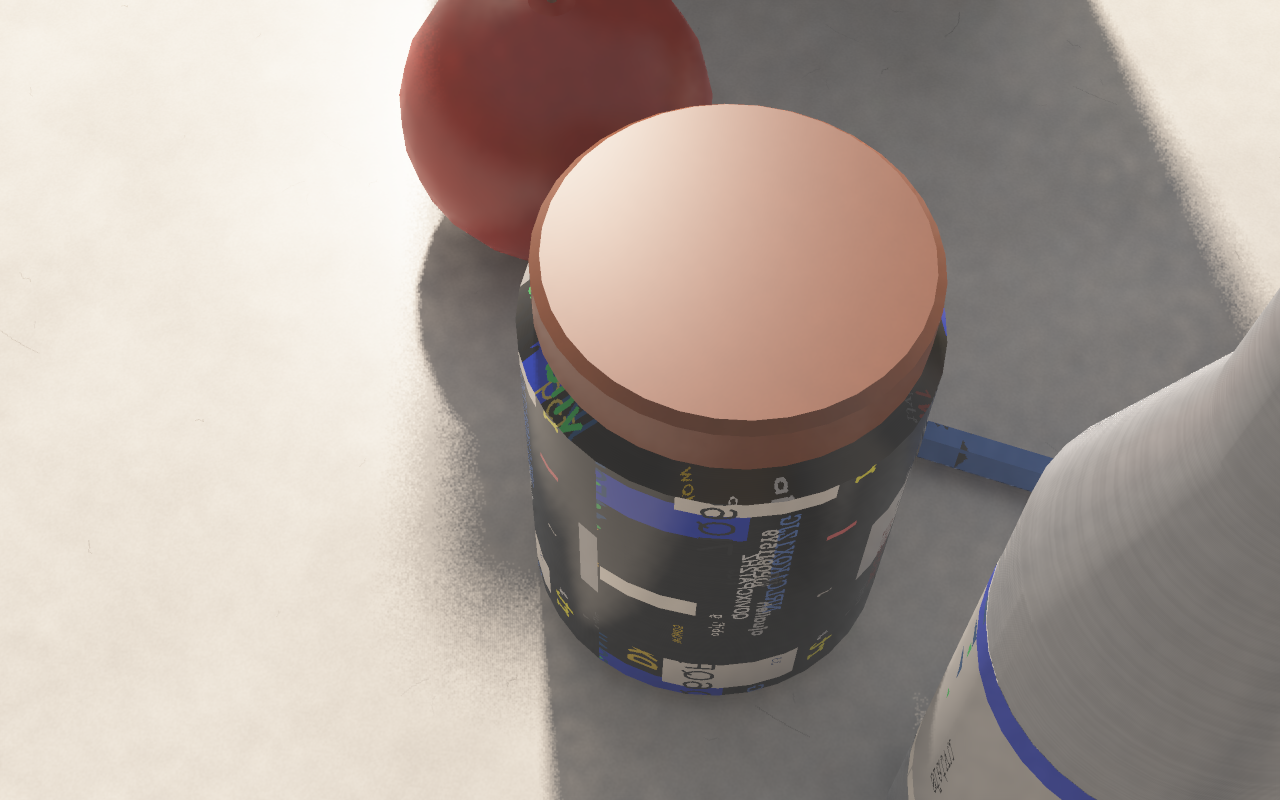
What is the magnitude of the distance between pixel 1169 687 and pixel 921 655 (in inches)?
6.43

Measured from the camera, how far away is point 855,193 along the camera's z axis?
0.28 m

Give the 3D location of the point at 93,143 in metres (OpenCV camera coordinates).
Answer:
(-0.158, -0.074, 0.439)

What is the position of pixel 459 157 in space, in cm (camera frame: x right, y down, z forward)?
(-4.4, -5.9, 36.9)

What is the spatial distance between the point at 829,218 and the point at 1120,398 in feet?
0.50

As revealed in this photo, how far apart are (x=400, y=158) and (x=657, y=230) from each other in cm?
18.1

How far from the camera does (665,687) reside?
344 millimetres

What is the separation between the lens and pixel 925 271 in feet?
0.89

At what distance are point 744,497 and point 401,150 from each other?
21.2 cm

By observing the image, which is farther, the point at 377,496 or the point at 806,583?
the point at 377,496

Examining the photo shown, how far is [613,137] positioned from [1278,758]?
159 mm

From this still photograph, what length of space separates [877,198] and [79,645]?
213 mm

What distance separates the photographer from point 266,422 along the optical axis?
0.39m

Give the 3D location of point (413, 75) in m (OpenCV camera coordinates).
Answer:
(-0.057, -0.081, 0.378)

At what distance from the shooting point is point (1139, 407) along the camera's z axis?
0.21 m

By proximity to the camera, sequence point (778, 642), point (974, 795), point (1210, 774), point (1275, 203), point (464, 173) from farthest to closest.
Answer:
point (1275, 203)
point (464, 173)
point (778, 642)
point (974, 795)
point (1210, 774)

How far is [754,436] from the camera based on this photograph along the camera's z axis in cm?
25.5

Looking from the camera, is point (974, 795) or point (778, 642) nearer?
point (974, 795)

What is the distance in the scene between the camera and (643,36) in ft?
1.21

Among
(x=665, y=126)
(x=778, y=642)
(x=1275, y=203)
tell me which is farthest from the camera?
(x=1275, y=203)

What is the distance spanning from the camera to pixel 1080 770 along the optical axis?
21.9cm

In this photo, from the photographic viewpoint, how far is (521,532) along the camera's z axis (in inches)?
14.68
